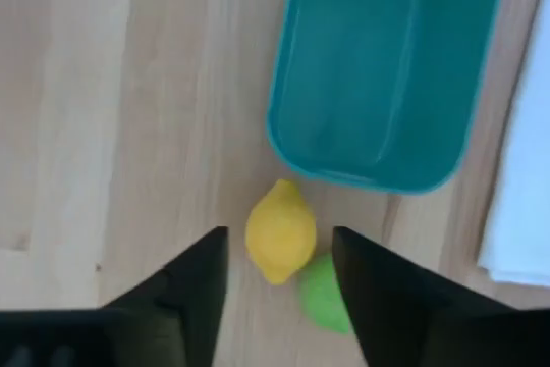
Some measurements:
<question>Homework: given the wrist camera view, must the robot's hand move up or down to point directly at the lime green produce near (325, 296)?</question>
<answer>The gripper should go down.</answer>
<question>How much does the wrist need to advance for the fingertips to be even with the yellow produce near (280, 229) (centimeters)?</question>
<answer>Still 7.3 centimetres.</answer>
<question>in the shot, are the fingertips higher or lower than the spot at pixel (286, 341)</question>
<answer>The fingertips are higher in the shot.</answer>
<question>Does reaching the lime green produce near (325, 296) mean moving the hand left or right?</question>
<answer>Right for the lime green produce near (325, 296).</answer>
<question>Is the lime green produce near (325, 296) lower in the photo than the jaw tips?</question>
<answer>Yes.</answer>
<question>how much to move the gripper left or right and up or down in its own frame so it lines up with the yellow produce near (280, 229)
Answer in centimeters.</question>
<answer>Move the gripper 0.5 centimetres to the right and 3.2 centimetres down.</answer>
